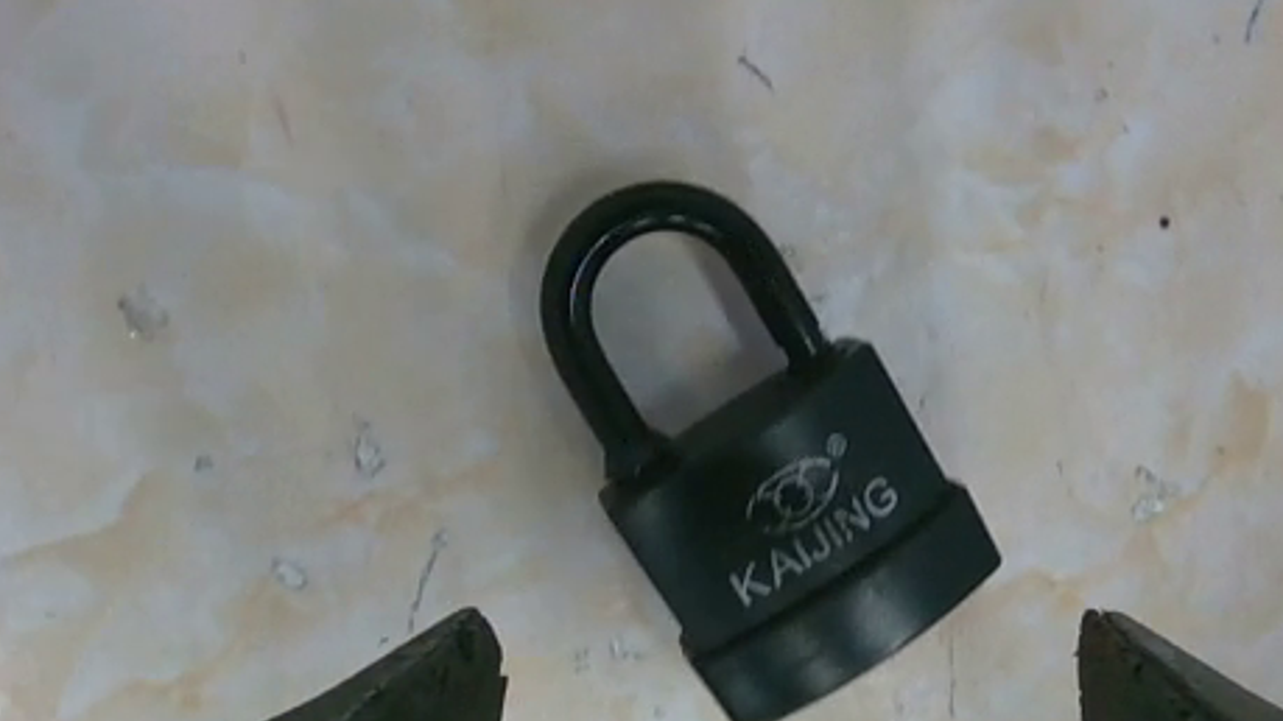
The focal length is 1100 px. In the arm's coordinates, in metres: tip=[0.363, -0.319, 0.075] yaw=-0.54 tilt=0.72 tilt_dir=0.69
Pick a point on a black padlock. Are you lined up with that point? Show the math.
Black padlock: at (800, 529)
Going straight down, the gripper lands at: (738, 581)
Offset right in the image: about 0.010 m
Offset up in the image: about 0.008 m
Image right, in the arm's axes = (cos(yaw), sin(yaw)) = (cos(-0.54), sin(-0.54)) = (0.858, -0.514)
Image up, in the arm's axes = (-sin(yaw), cos(yaw)) = (0.514, 0.858)
Move = offset right * image right + offset up * image up = 0.010 * (0.858, -0.514) + 0.008 * (0.514, 0.858) = (0.013, 0.002) m
Target = tip + move = (0.363, -0.319) + (0.013, 0.002) = (0.376, -0.317) m
Distance to move = sqrt(0.013^2 + 0.002^2) = 0.013 m
Lined up (within 0.02 m)? 0.013 < 0.02, so yes
